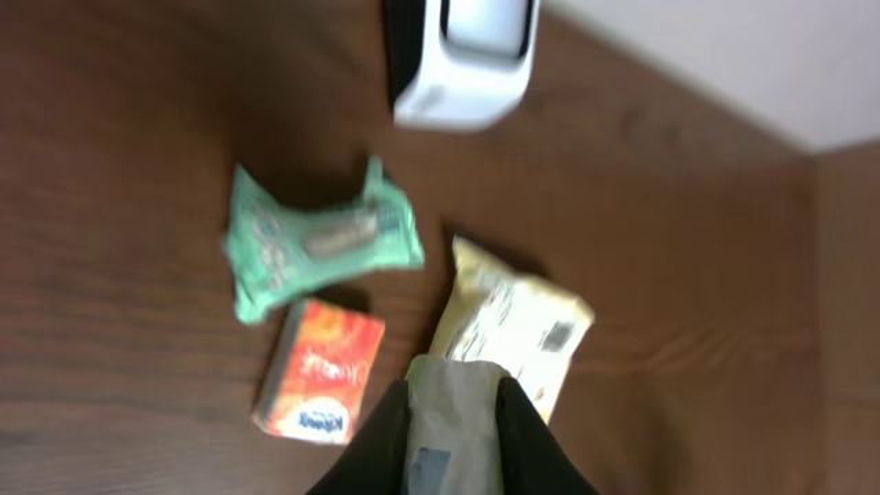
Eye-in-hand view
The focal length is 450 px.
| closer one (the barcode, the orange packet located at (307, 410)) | the orange packet |
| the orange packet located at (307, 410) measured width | 5 cm |
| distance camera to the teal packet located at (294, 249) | 23 cm |
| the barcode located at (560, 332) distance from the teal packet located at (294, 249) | 20 cm |
